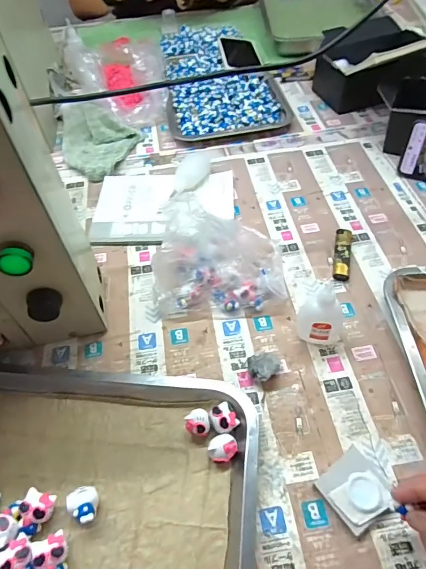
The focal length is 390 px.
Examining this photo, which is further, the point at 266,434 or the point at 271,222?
the point at 271,222

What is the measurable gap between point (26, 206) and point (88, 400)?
20.1cm

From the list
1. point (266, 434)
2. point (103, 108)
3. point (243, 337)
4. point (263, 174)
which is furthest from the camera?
point (103, 108)

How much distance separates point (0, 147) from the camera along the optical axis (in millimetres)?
258

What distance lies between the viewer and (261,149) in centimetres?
64.2

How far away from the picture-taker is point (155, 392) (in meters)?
0.388

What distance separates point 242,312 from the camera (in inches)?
17.90

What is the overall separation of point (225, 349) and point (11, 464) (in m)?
0.230

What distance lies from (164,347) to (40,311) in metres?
0.133

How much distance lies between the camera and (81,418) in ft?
1.256

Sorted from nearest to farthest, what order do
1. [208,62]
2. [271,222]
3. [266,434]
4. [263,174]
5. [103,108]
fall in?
[266,434] → [271,222] → [263,174] → [103,108] → [208,62]

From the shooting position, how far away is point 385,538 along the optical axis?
31.9 centimetres

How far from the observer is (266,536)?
0.320 m

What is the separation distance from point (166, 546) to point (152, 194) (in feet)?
1.416

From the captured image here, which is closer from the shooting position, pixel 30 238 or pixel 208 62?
pixel 30 238

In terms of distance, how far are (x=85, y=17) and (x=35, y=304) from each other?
97.2 cm

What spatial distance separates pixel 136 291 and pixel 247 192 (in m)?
0.226

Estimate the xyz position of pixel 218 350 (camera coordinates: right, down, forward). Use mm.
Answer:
(6, 72, 427)

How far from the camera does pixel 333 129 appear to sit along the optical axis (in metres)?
0.660

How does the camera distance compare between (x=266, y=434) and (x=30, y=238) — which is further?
(x=266, y=434)

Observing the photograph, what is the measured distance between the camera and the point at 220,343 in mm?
433

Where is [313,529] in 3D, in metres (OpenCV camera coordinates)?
(0.083, 0.201, 0.323)

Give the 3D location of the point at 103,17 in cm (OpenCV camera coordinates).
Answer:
(-28.5, -69.1, 102.2)
